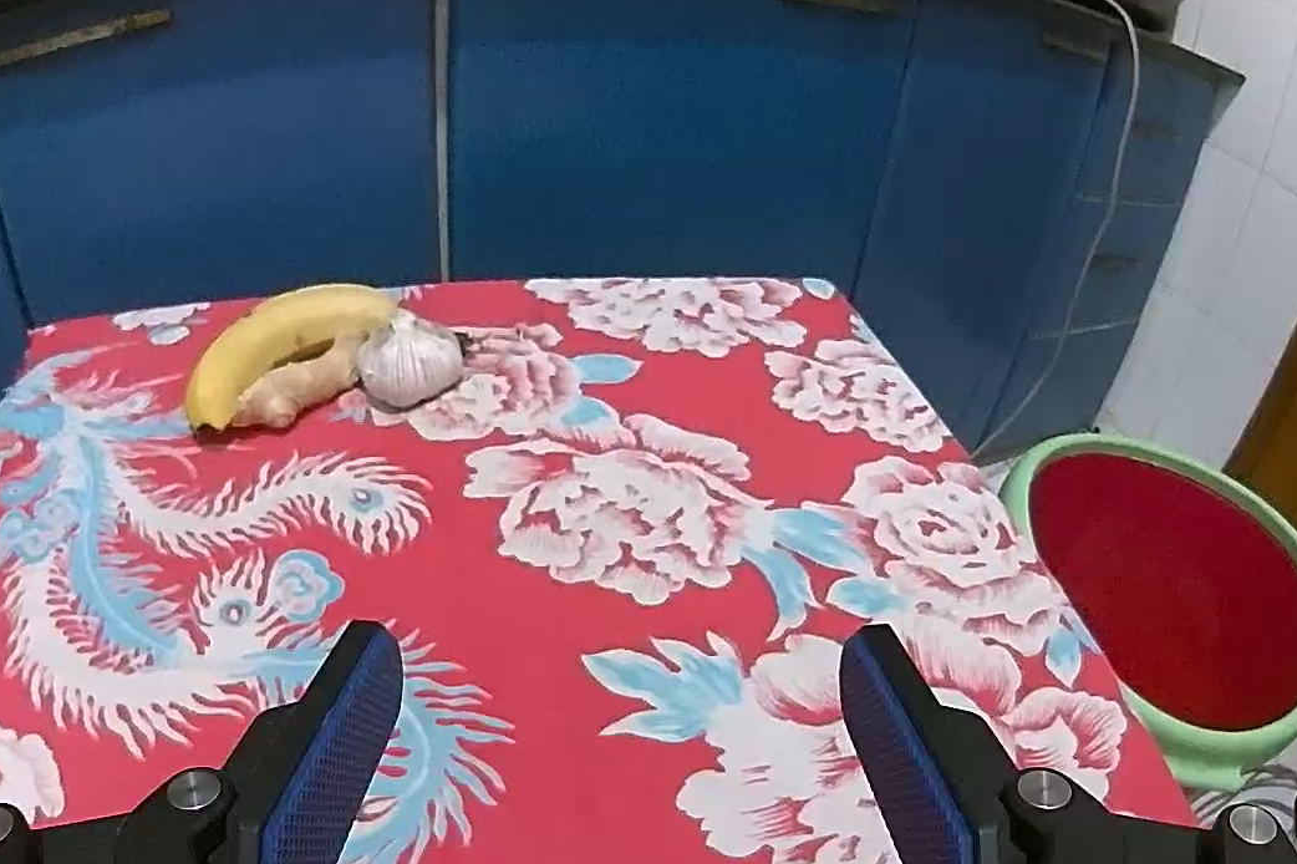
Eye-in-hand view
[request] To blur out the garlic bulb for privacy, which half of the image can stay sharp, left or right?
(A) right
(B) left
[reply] A
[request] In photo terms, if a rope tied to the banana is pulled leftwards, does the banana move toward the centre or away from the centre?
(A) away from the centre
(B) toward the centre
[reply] A
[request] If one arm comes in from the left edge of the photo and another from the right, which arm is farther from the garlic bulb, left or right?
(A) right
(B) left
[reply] A
